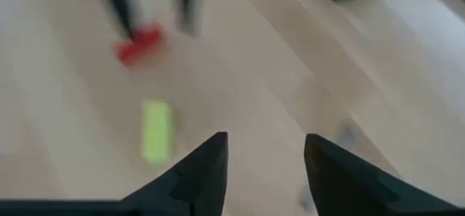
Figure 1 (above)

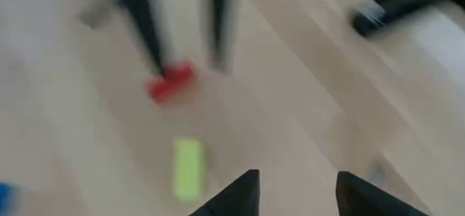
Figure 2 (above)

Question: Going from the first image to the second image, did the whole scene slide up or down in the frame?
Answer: down

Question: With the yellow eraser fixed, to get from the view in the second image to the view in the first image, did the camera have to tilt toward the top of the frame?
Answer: no

